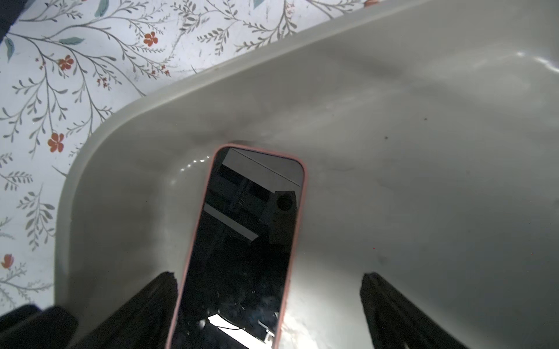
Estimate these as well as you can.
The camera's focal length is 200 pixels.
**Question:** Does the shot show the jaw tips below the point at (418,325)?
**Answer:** No

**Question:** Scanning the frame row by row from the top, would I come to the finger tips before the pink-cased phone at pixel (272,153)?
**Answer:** No

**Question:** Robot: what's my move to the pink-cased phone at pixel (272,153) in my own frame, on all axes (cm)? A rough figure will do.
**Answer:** Left: 0cm; up: 3cm; forward: 8cm

